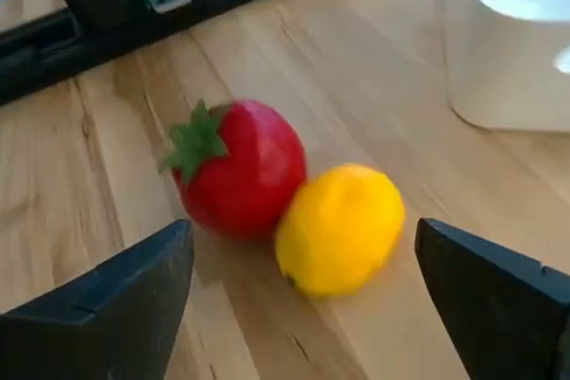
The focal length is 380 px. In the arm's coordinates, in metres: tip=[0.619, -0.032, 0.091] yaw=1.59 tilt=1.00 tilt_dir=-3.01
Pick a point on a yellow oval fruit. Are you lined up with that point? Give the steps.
Yellow oval fruit: at (343, 220)
Spot straight below the gripper: (330, 317)
Offset right in the image ~ 0.010 m
Offset up in the image ~ 0.028 m
Image right, in the arm's axes = (cos(yaw), sin(yaw)) = (cos(1.59), sin(1.59)) = (-0.019, 1.000)
Image up, in the arm's axes = (-sin(yaw), cos(yaw)) = (-1.000, -0.019)
Move = offset right * image right + offset up * image up = 0.010 * (-0.019, 1.000) + 0.028 * (-1.000, -0.019) = (-0.028, 0.009) m
New position = tip + move = (0.619, -0.032) + (-0.028, 0.009) = (0.591, -0.023) m
Length of the move = sqrt((-0.028)**2 + 0.009**2) = 0.029 m
Lined up (within 0.02 m)? 0.029 >= 0.02, so no
